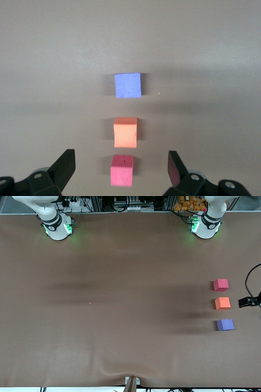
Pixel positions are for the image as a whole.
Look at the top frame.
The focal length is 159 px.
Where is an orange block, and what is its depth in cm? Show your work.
Position in the image: (125, 132)
Opposite edges: (125, 117), (125, 147)
Apparent size = 147 - 117 = 30 px
True size: about 8.2 cm
Distance from the camera = focal length * true size / apparent size = 159 * 8.2 / 30 = 43.5 cm
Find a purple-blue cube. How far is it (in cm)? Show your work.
Position in the image: (128, 85)
Opposite edges: (127, 73), (128, 98)
Apparent size = sqrt((128 - 127)^2 + (98 - 73)^2) = 25 px
True size: about 6.0 cm
Distance from the camera = focal length * true size / apparent size = 159 * 6.0 / 25 = 38.2 cm
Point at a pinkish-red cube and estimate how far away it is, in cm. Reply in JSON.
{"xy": [122, 170], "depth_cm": 43.0}
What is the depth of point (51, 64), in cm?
43.6
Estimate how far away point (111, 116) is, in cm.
46.0
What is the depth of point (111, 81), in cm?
43.8
